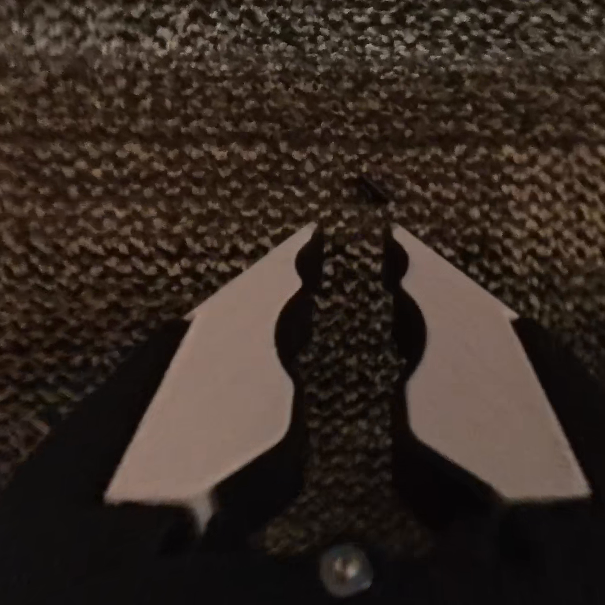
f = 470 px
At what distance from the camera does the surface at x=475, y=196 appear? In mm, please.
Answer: Around 180 millimetres
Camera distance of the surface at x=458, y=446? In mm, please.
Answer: Around 69 millimetres
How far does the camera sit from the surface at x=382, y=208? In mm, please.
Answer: Around 186 millimetres
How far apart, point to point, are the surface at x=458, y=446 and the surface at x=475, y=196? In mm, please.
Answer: Around 137 millimetres
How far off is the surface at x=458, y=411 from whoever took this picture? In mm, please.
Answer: Around 74 millimetres
